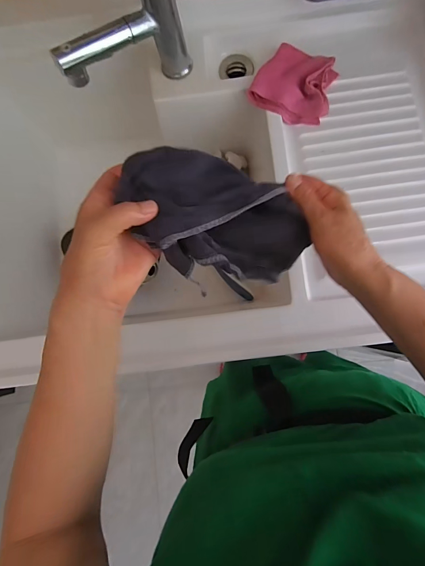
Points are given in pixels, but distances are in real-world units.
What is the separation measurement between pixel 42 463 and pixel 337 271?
320 millimetres

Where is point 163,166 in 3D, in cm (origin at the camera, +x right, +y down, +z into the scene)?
(-4.2, -10.5, 29.9)

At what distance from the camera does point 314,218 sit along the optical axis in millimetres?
302

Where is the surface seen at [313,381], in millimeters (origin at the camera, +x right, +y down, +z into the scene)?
(124, 118, 380)

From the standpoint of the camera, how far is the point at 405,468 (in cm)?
21.6

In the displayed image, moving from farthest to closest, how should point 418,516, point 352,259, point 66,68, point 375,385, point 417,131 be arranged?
point 417,131 > point 66,68 > point 375,385 > point 352,259 > point 418,516

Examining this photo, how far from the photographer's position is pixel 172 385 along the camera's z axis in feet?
4.640

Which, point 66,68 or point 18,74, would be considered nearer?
point 66,68

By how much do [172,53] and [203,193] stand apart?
347 mm

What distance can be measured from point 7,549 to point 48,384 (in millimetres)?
136

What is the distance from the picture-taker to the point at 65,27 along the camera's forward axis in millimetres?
620

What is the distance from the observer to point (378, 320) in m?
0.315

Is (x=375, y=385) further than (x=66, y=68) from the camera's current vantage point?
No

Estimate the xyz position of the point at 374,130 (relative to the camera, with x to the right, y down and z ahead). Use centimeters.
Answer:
(27.4, -25.5, 52.5)

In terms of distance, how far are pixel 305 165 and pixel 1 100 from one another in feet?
1.894

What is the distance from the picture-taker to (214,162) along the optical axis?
0.309 meters

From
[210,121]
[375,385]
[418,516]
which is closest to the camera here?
[418,516]

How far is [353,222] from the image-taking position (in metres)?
0.295

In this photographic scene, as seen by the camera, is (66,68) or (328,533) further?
(66,68)

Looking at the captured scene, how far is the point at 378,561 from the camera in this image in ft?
0.560

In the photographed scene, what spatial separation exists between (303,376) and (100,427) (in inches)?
9.12

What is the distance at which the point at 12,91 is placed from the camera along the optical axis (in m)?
0.650

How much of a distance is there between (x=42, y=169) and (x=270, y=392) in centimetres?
65.4
